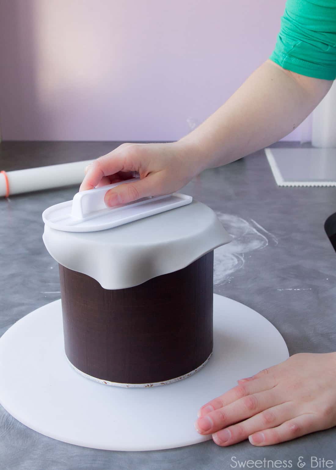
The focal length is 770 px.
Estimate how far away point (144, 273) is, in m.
0.716
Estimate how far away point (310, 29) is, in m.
0.892
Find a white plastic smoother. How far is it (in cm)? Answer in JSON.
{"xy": [104, 215], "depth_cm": 76.3}
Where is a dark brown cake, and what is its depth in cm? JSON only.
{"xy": [140, 324], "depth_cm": 74.4}
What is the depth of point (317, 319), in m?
0.890
